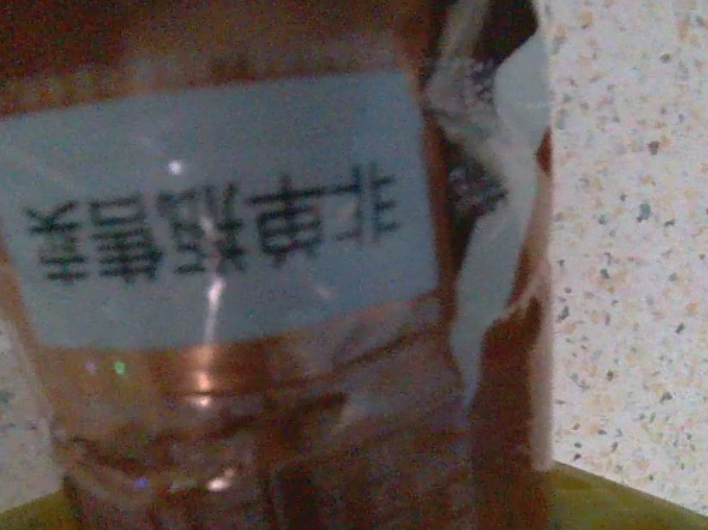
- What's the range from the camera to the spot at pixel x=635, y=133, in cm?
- Roughly 12.0 cm from the viewpoint.
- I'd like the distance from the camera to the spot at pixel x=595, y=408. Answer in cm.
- Roughly 12.5 cm.
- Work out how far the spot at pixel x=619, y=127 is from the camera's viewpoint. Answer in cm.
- 11.9 cm or so.
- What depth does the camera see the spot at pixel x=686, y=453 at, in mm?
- Somewhere near 136 mm.
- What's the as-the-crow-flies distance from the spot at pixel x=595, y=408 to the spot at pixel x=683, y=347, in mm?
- Somewhere around 28 mm.
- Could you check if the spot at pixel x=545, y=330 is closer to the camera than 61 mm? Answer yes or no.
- No.
